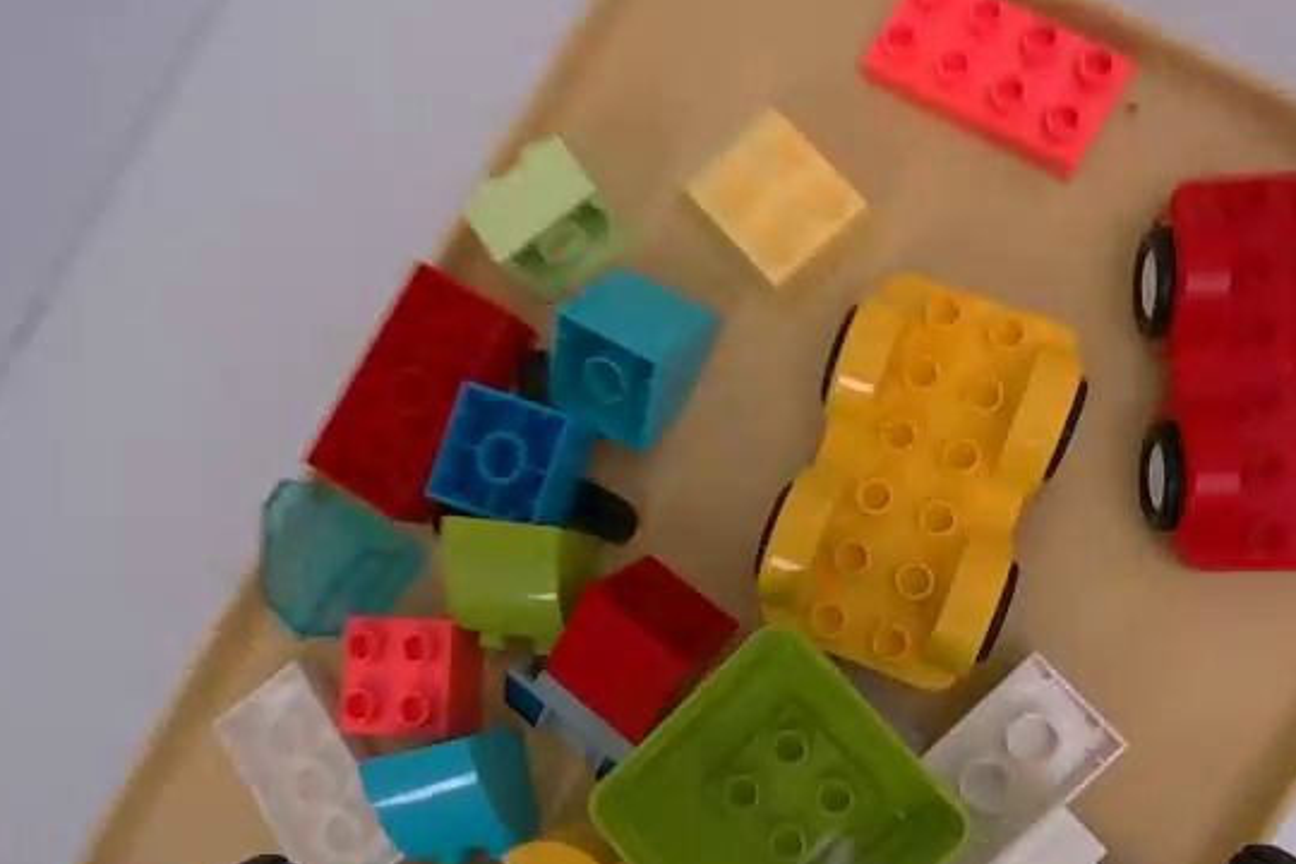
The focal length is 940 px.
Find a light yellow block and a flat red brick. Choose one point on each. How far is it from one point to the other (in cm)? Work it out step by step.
Light yellow block: pixel (776, 195), depth ≈ 24.1 cm
Flat red brick: pixel (999, 73), depth ≈ 24.4 cm
Difference across the image ≈ 6.7 cm
Depth difference = 24.4 - 24.1 = 0.3 cm
Total distance = sqrt(difference across the image^2 + depth difference^2) = sqrt(6.7^2 + 0.3^2) = 6.7 cm
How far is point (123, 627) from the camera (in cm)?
29.4
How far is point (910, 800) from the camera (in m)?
0.212
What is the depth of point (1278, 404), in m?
0.218
